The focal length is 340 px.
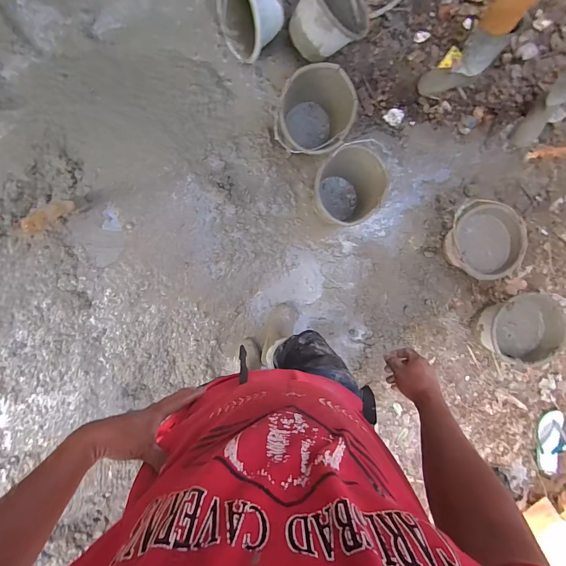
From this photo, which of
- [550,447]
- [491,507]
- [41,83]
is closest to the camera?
[491,507]

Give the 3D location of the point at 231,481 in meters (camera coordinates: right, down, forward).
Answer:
(-0.046, 0.176, 0.281)

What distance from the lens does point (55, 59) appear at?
1307mm

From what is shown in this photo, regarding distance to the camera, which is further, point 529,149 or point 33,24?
point 529,149

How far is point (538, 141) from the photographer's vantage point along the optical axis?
1.68 m

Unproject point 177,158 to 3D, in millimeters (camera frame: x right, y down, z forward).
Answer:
(-421, -482, 1337)

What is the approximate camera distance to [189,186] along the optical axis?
1313mm

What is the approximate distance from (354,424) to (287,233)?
115.7cm

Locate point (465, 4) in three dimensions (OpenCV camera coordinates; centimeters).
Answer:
(80.4, -122.9, 164.6)

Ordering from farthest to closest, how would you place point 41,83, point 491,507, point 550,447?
point 550,447 → point 41,83 → point 491,507

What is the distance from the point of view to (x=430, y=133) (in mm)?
1640

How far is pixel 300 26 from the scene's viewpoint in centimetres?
135.9

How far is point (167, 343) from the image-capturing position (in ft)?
4.47

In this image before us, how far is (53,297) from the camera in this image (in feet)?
4.17

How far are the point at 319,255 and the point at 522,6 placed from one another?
103.1 cm

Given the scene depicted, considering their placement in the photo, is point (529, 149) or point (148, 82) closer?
point (148, 82)

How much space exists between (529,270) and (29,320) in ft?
7.26

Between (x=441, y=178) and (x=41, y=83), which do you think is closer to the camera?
(x=41, y=83)

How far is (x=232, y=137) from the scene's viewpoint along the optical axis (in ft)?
4.72

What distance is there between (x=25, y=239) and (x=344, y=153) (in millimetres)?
1330

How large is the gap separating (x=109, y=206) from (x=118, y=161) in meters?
0.17

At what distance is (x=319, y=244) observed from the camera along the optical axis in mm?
1527

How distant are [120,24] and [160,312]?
117.3 centimetres
